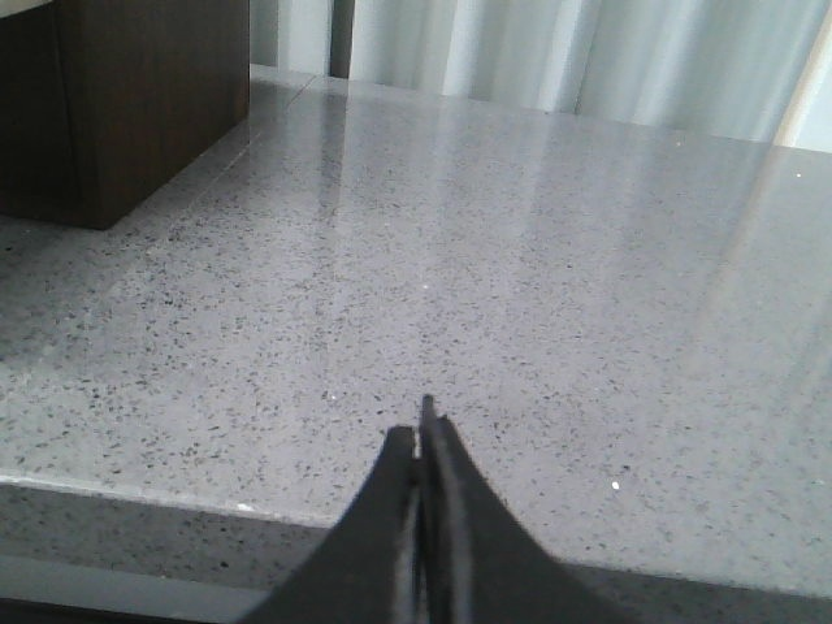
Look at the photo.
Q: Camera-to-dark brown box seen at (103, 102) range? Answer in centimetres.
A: 32.6 cm.
